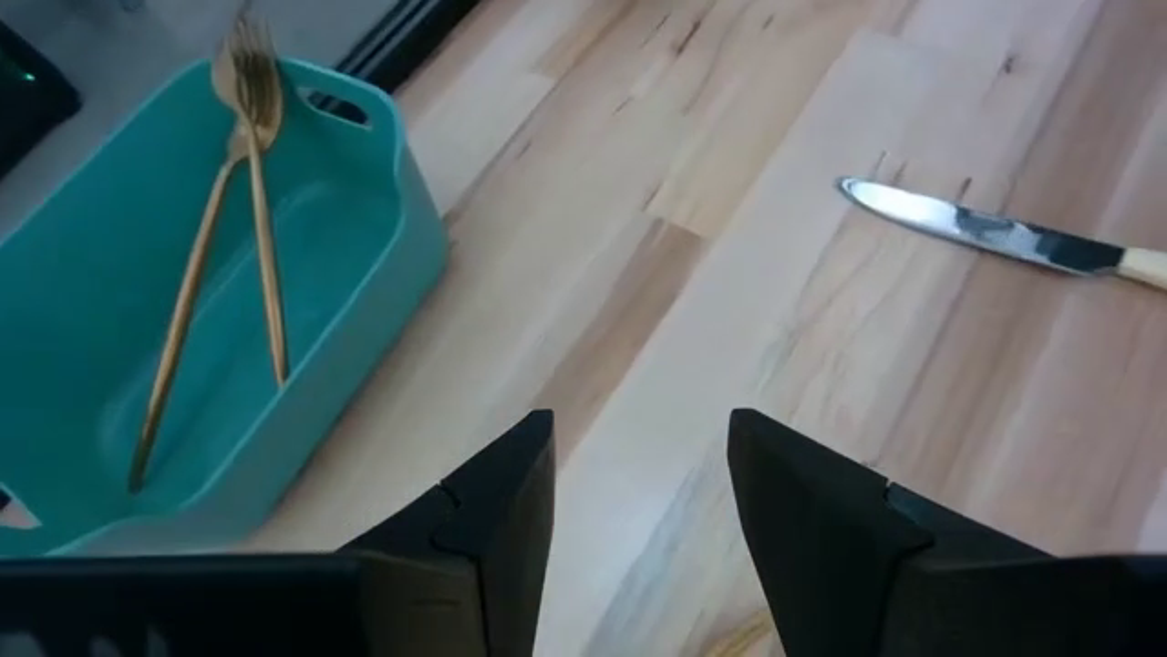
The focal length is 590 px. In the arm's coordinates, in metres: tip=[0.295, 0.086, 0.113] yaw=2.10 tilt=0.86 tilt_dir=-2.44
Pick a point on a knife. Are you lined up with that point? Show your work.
Knife: at (1047, 247)
Going straight down, the gripper lands at: (682, 541)
Gap right in the picture ≈ 0.152 m
Gap up in the picture ≈ 0.105 m
Picture right, in the arm's axes = (cos(yaw), sin(yaw)) = (cos(2.10), sin(2.10)) = (-0.505, 0.863)
Picture up, in the arm's axes = (-sin(yaw), cos(yaw)) = (-0.863, -0.505)
Move = gap right · picture right + gap up · picture up = 0.152 · (-0.505, 0.863) + 0.105 · (-0.863, -0.505) = (-0.167, 0.078) m
New position = tip + move = (0.295, 0.086) + (-0.167, 0.078) = (0.128, 0.164) m
Length of the move = √((-0.167)² + 0.078²) = 0.184 m
Lined up (within 0.02 m)? 0.184 ≥ 0.02, so no
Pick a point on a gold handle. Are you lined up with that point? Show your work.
Gold handle: at (185, 307)
Going straight down, the gripper lands at: (682, 541)
Gap right in the picture ≈ -0.210 m
Gap up in the picture ≈ 0.098 m
Picture right, in the arm's axes = (cos(yaw), sin(yaw)) = (cos(2.10), sin(2.10)) = (-0.505, 0.863)
Picture up, in the arm's axes = (-sin(yaw), cos(yaw)) = (-0.863, -0.505)
Move = gap right · picture right + gap up · picture up = -0.210 · (-0.505, 0.863) + 0.098 · (-0.863, -0.505) = (0.021, -0.231) m
New position = tip + move = (0.295, 0.086) + (0.021, -0.231) = (0.316, -0.145) m
Length of the move = √(0.021² + (-0.231)²) = 0.232 m
Lined up (within 0.02 m)? 0.232 ≥ 0.02, so no
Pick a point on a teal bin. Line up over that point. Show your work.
Teal bin: at (95, 254)
Going straight down, the gripper lands at: (682, 541)
Gap right in the picture ≈ -0.252 m
Gap up in the picture ≈ 0.123 m
Picture right, in the arm's axes = (cos(yaw), sin(yaw)) = (cos(2.10), sin(2.10)) = (-0.505, 0.863)
Picture up, in the arm's axes = (-sin(yaw), cos(yaw)) = (-0.863, -0.505)
Move = gap right · picture right + gap up · picture up = -0.252 · (-0.505, 0.863) + 0.123 · (-0.863, -0.505) = (0.021, -0.280) m
New position = tip + move = (0.295, 0.086) + (0.021, -0.280) = (0.316, -0.194) m
Length of the move = √(0.021² + (-0.280)²) = 0.281 m
Lined up to begin with (within 0.02 m)? 0.281 ≥ 0.02, so no
